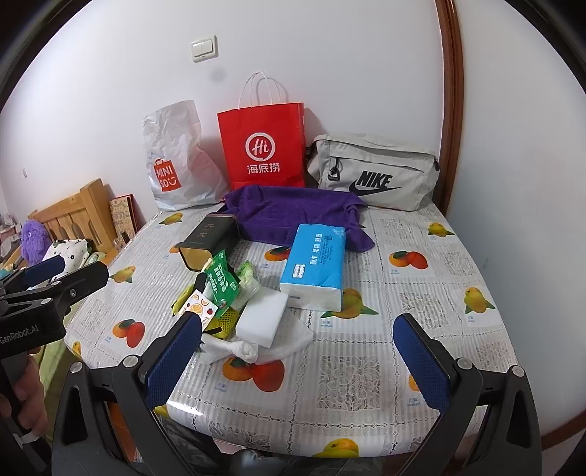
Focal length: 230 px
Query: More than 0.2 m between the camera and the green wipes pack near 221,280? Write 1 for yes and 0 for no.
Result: 1
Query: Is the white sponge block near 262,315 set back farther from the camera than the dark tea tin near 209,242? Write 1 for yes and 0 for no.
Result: 0
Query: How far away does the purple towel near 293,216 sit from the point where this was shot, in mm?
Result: Somewhere near 554 mm.
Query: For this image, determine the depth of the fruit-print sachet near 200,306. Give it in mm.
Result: Around 299 mm.
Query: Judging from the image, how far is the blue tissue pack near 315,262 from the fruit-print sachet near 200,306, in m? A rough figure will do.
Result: They're about 0.18 m apart.
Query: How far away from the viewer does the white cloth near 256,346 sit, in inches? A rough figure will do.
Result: Roughly 11 in.
